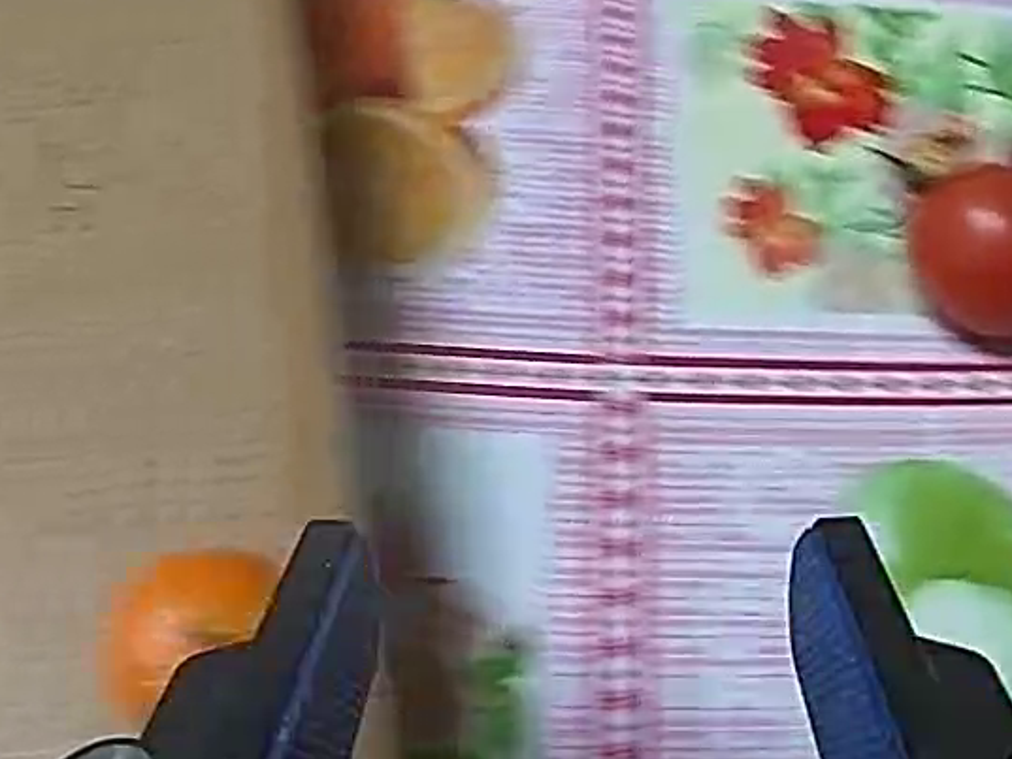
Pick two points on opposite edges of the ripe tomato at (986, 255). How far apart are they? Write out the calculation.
True size ≈ 3.3 cm
Endpoints: (968, 335), (1008, 166)
Apparent size = √((1008 − 968)² + (335 − 166)²) = 174 px
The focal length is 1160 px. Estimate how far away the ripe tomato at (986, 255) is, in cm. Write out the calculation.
Depth = focal length × true size ÷ apparent size = 1160 × 3.3 ÷ 174 = 22.0 cm
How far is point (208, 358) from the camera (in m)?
0.210
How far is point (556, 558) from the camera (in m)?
0.198
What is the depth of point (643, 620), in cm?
19.2
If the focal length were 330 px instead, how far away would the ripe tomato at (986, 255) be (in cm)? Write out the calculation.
Depth = focal length × true size ÷ apparent size = 330 × 3.3 ÷ 174 = 6.3 cm
